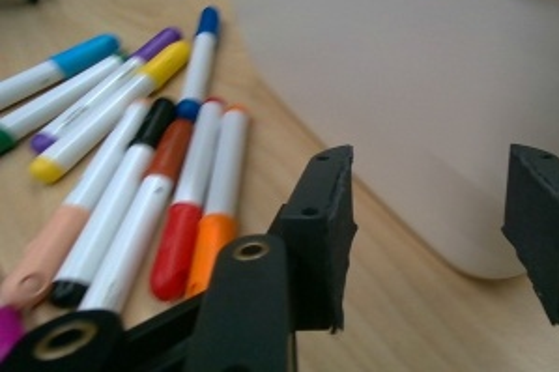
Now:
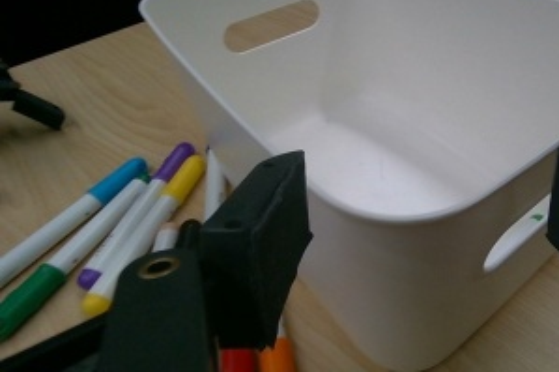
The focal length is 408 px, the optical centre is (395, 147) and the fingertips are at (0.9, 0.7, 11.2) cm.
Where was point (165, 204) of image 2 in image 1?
[140, 82]
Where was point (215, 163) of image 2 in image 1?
[203, 47]
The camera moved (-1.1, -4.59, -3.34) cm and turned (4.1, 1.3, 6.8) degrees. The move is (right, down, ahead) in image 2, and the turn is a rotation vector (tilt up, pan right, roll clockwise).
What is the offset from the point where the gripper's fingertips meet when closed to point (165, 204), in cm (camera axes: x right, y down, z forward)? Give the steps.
In image 1: (140, 82)
Lens distortion: small
Corrected for the turn = (140, 82) rotated by (-4.1, -1.3, -6.8) degrees = (124, 142)
Parallax in y = 142 - 204 = -62 px
Pixels from centre = 142 - 147 = -5 px
Depth = (focal length * move down - pixels from centre * move ahead) / parallax = (408 * (-4.59) - (-5) * (-3.34)) / (-62) = (-1872.72 - 16.7) / (-62) = -1889.42 / (-62) = 30.5 cm
Right of the camera: about -17.4 cm
Down from the camera: about 4.3 cm
From the fingertips = (right, down, depth) - fingertips = (-17.4, 4.3, 30.5) - (0.9, 0.7, 11.2) = (-18.3, 3.6, 19.3) cm
Would the fingertips close on that exact spot? no
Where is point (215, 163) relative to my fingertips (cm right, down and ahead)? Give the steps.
In image 1: (203, 47)
Lens distortion: small
Corrected for the turn = (203, 47) rotated by (-4.1, -1.3, -6.8) degrees = (185, 100)
Parallax in y = 100 - 163 = -63 px
Pixels from centre = 100 - 147 = -47 px
Depth = (focal length * move down - pixels from centre * move ahead) / parallax = (408 * (-4.59) - (-47) * (-3.34)) / (-63) = (-1872.72 - 156.98) / (-63) = -2029.7 / (-63) = 32.2 cm
Right of the camera = (x - centre x) * depth / focal length = (215 - 395) * 32.2 / 408 = -14.2 cm
Down from the camera = (y - centre y) * depth / focal length = (163 - 147) * 32.2 / 408 = 1.3 cm
From the fingertips = (right, down, depth) - fingertips = (-14.2, 1.3, 32.2) - (0.9, 0.7, 11.2) = (-15.1, 0.6, 21.0) cm
Would the fingertips close on that exact spot? no
